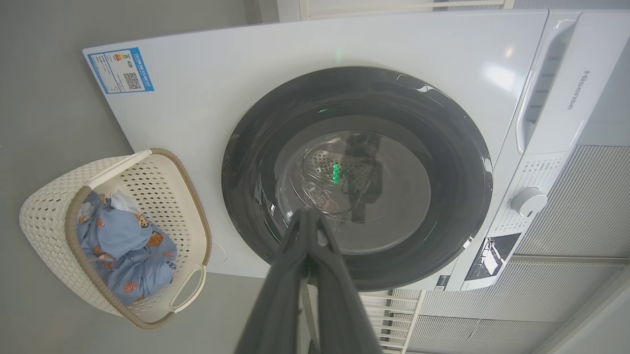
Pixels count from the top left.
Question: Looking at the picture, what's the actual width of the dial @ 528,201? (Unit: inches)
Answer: ~2.0 in

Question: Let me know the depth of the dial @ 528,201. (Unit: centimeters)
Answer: ~39.9 cm

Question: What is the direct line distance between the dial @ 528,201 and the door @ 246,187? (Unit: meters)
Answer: ~0.482 m

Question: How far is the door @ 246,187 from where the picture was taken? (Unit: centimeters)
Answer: ~43.0 cm

